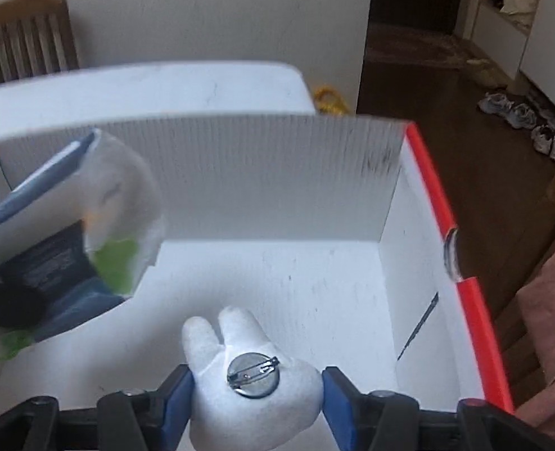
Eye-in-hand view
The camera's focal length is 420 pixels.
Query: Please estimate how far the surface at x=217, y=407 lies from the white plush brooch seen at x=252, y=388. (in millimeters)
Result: Approx. 12 millimeters.
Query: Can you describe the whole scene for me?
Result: The camera looks into an open white box with a red edge, where dark gripper jaws are around a white, rabbit-eared item with a round metal piece on it. A plastic packet with blue and green areas is at the left. Behind the box are a white tabletop, part of a wooden chair, and a dark floor with some shoes.
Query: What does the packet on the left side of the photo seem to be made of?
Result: It seems to be made of thin, partly clear plastic.
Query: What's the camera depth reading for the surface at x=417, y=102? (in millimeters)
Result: Approx. 1984 millimeters.
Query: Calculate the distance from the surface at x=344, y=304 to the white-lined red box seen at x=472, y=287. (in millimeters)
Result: Approx. 126 millimeters.
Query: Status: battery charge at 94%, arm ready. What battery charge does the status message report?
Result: The battery charge is reported as 94%.
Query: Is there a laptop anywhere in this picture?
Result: No, there is no laptop in view.
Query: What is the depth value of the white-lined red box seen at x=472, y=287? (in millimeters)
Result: Approx. 159 millimeters.
